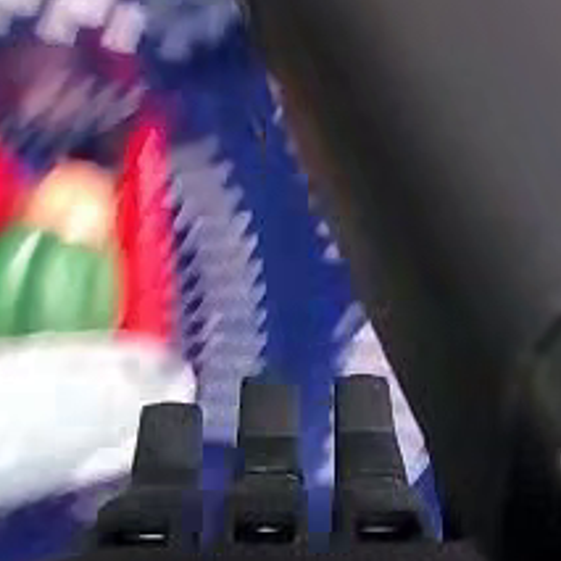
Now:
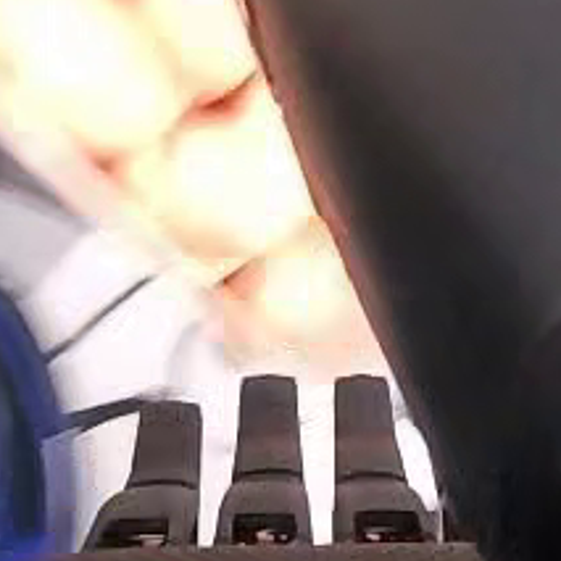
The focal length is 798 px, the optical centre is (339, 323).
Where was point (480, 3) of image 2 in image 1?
moved
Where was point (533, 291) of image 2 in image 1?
on the gripper
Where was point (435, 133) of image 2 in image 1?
on the gripper
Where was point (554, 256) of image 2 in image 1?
on the gripper
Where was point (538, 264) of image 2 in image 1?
on the gripper
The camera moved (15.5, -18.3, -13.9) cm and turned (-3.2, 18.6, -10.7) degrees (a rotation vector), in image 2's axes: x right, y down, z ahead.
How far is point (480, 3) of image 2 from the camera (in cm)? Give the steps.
Same point in image 1: it moved, so can't triangulate
Depth ~ 6.5 cm
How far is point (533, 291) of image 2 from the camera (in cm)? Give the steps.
Same point in image 1: it moves with the camera, so can't triangulate
Depth ~ 5.5 cm
